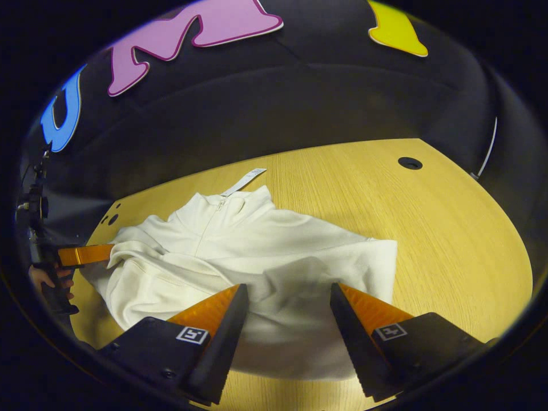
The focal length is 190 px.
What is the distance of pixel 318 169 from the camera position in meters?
0.35

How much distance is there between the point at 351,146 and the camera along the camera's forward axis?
1.310ft

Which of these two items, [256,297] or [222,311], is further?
[256,297]

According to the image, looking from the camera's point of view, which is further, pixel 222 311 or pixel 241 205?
pixel 241 205

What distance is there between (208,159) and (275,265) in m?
0.37

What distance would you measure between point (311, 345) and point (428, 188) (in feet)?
1.04

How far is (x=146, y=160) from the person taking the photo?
39.0cm

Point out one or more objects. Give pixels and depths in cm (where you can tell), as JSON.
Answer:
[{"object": "table", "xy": [451, 240]}, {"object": "collar", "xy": [222, 205], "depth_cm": 32.0}]

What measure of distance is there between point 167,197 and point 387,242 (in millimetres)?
483

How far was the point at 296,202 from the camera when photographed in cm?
29.3

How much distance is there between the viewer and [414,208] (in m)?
0.21

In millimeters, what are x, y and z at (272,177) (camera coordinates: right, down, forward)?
(-4, -64, 368)

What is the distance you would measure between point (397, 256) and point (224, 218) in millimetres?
256

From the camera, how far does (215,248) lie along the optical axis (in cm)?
24.1

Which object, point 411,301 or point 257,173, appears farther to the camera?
point 257,173

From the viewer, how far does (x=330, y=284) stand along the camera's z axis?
15.8 centimetres

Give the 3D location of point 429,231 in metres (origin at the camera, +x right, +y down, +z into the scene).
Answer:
(0.210, 0.039, 0.179)

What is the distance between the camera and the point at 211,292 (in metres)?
0.17
